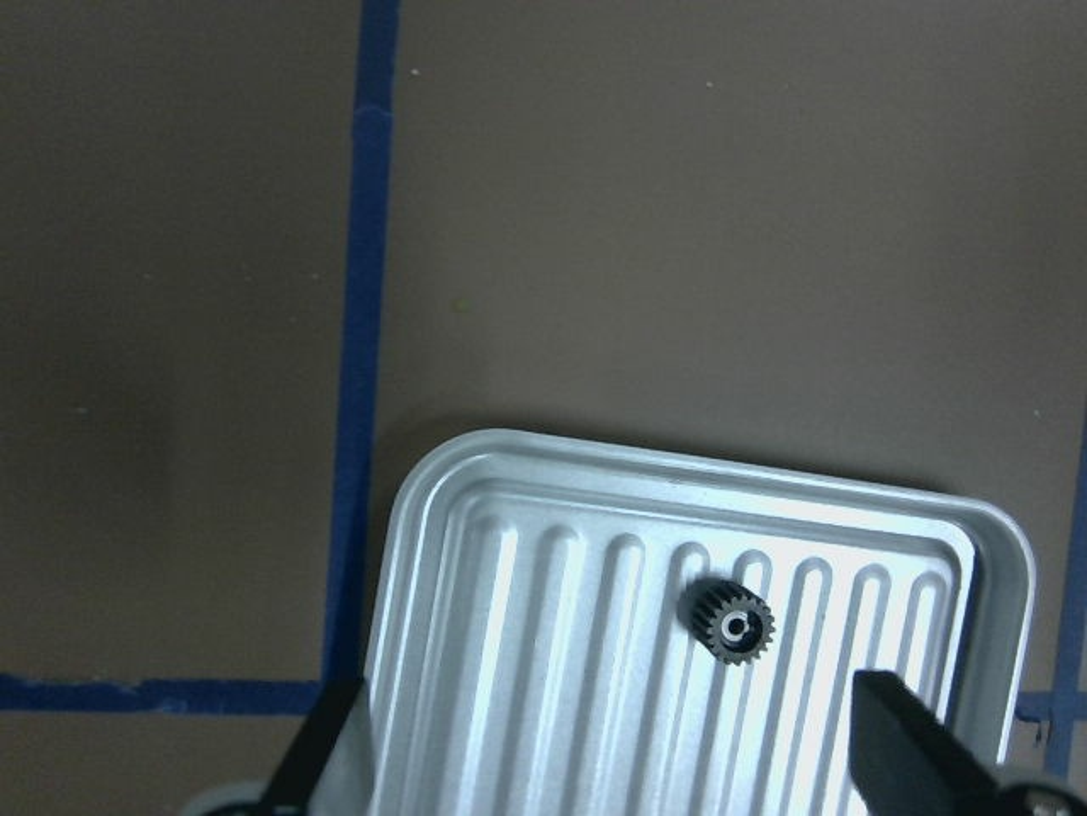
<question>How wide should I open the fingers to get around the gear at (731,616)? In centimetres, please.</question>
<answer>2.3 cm</answer>
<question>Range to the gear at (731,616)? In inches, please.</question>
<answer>Looks like 9.0 in.</answer>
